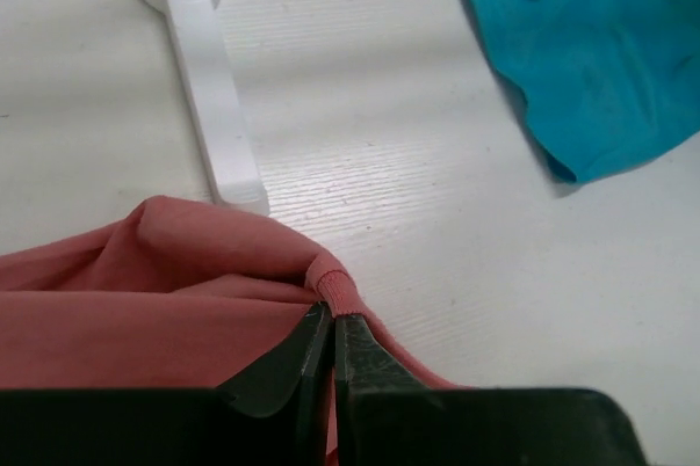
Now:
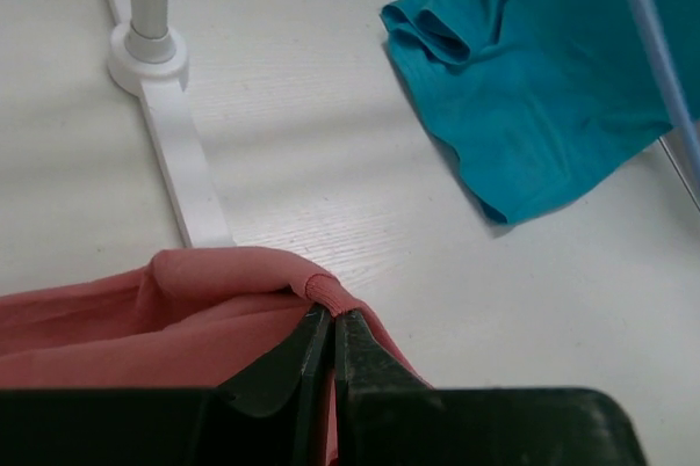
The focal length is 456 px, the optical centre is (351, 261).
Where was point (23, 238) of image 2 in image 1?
[39, 174]
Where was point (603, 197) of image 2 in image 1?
[691, 155]
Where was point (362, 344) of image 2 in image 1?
on the gripper
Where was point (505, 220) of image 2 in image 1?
[573, 178]
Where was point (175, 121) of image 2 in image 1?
[204, 45]
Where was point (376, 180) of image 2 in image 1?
[428, 123]
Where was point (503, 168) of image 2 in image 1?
[577, 116]
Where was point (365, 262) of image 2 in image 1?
[408, 218]
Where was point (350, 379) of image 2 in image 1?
on the gripper
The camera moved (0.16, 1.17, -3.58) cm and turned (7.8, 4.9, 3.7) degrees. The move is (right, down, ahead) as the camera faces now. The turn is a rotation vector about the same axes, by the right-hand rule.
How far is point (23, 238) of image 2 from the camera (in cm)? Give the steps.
In image 1: (39, 174)
Lens distortion: small
Without the rotation = (39, 174) rotated by (-7.8, -4.9, -3.7) degrees = (-20, 256)
Shift in x = -20 - 23 = -43 px
Pixels from centre = -20 - 351 = -371 px
Depth = (focal length * move right - pixels from centre * move ahead) / shift = (456 * 0.16 - (-371) * (-3.58)) / (-43) = (72.96 - 1328.18) / (-43) = -1255.22 / (-43) = 29.2 cm
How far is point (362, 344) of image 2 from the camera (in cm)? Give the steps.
In image 1: it moves with the camera, so can't triangulate
Depth: about 10.3 cm
